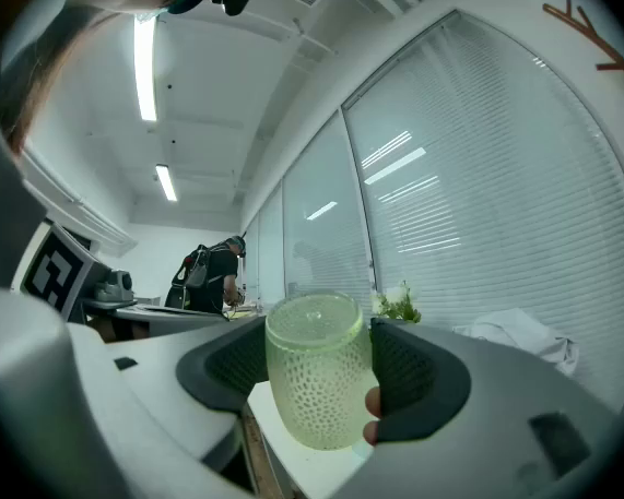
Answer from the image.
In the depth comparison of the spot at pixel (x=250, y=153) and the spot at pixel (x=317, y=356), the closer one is the spot at pixel (x=317, y=356).
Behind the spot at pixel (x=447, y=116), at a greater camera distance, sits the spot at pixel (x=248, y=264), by 282.9 cm.
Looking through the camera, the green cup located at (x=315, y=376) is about 7.5 cm away.
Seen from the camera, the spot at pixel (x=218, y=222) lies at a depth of 402.1 cm.
